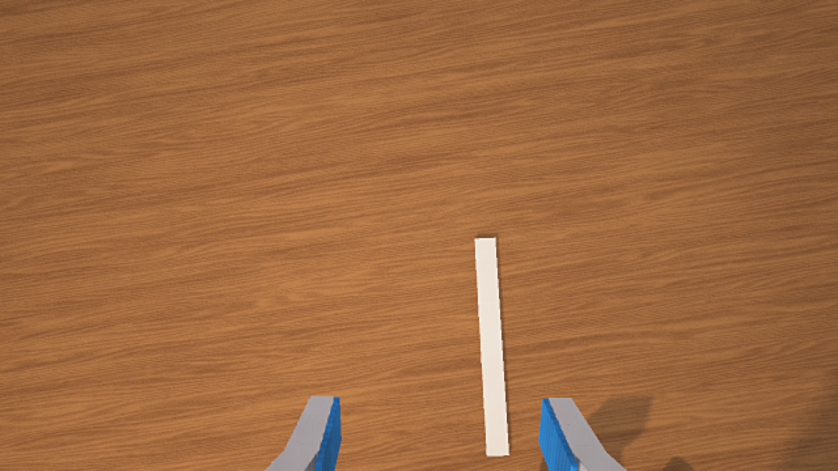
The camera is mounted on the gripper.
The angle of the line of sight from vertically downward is 9 deg.
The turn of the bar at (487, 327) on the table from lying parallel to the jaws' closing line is 87 deg.
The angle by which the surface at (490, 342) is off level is 0 deg.
